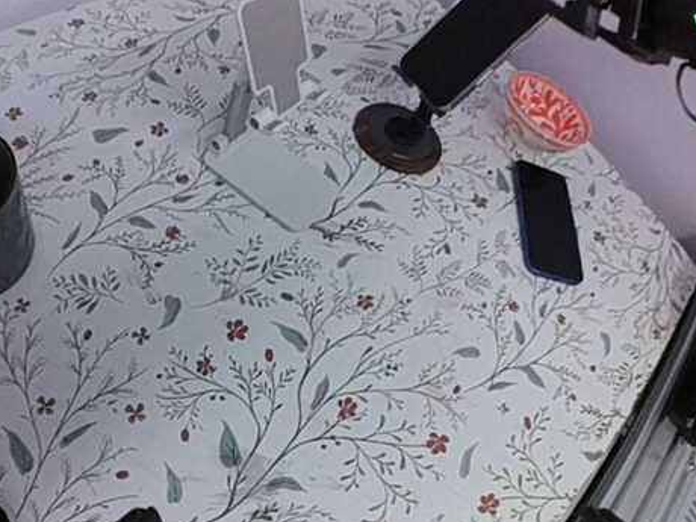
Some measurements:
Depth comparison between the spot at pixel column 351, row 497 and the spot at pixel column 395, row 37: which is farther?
the spot at pixel column 395, row 37
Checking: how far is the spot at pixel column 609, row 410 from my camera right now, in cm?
42.4 centimetres
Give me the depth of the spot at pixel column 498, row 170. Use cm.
53.9 centimetres
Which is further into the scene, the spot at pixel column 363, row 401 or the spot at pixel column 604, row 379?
the spot at pixel column 604, row 379
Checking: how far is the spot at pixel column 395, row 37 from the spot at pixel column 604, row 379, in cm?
47.1 centimetres
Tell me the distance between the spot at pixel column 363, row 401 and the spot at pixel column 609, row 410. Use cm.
24.3 centimetres
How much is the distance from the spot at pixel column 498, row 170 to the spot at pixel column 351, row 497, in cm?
37.3 centimetres
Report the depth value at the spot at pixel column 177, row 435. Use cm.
31.0 centimetres
